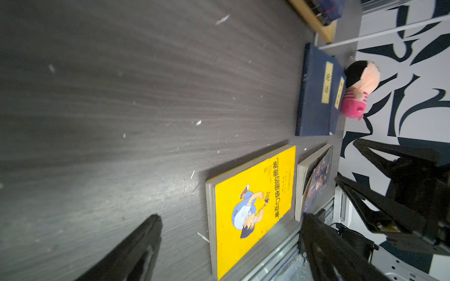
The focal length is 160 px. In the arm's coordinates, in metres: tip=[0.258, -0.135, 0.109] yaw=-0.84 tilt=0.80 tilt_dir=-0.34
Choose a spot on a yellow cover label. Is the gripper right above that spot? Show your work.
Yellow cover label: pixel (328, 67)
Where the gripper would land: (167, 178)
Error right in the image: about 0.392 m
Error up in the image: about 0.168 m
Image right, in the arm's axes = (cos(yaw), sin(yaw)) = (cos(-0.84), sin(-0.84)) = (0.667, -0.745)
Image up, in the arm's axes = (-sin(yaw), cos(yaw)) = (0.745, 0.667)
Move = error right * image right + error up * image up = 0.392 * (0.667, -0.745) + 0.168 * (0.745, 0.667) = (0.387, -0.180) m
Goal = tip + move = (0.258, -0.135) + (0.387, -0.180) = (0.645, -0.315) m
Distance to move = sqrt(0.387^2 + (-0.180)^2) = 0.427 m
Lined up (within 0.02 m)? 0.427 >= 0.02, so no
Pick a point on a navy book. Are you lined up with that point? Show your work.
Navy book: pixel (322, 88)
Where the gripper would land: (167, 178)
Error right in the image: about 0.372 m
Error up in the image: about 0.120 m
Image right, in the arm's axes = (cos(yaw), sin(yaw)) = (cos(-0.84), sin(-0.84)) = (0.667, -0.745)
Image up, in the arm's axes = (-sin(yaw), cos(yaw)) = (0.745, 0.667)
Move = error right * image right + error up * image up = 0.372 * (0.667, -0.745) + 0.120 * (0.745, 0.667) = (0.338, -0.197) m
Goal = tip + move = (0.258, -0.135) + (0.338, -0.197) = (0.596, -0.332) m
Distance to move = sqrt(0.338^2 + (-0.197)^2) = 0.391 m
Lined up (within 0.02 m)? 0.391 >= 0.02, so no
